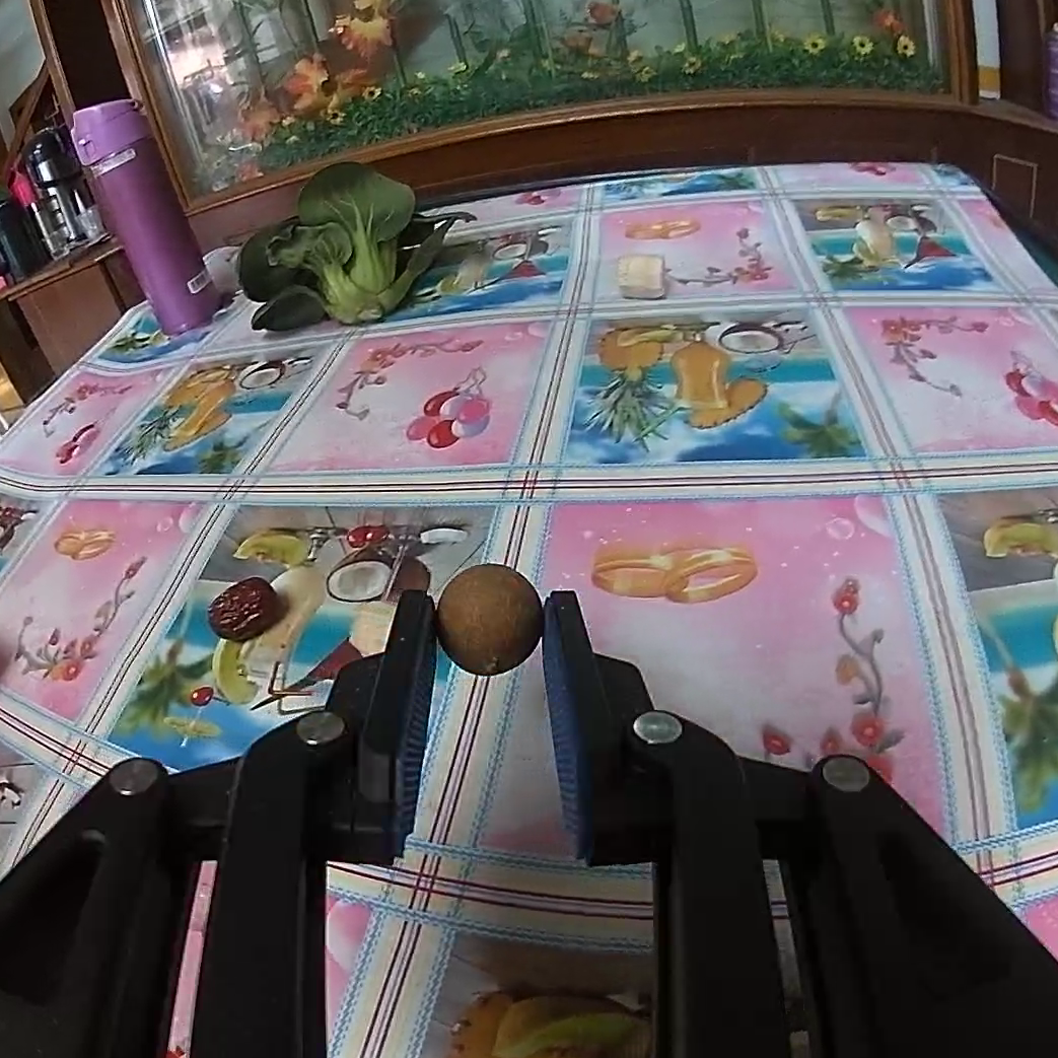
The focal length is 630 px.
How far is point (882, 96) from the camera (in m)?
0.903
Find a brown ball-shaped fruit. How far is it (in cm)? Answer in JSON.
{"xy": [489, 630], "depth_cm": 11.7}
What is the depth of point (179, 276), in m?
0.484
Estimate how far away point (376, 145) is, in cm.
117.9
